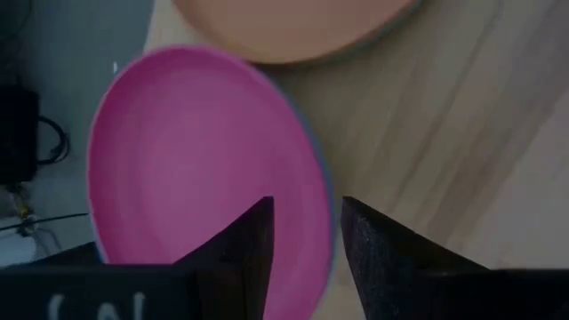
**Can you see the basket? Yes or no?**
no

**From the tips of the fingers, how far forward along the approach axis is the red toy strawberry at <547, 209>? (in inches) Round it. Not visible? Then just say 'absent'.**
absent

**Left/right offset of the magenta plate at <204, 169> with respect to the end effector? (in inches) Round it. Use signs: + is left. Not visible? Then just say 'absent'.**
3

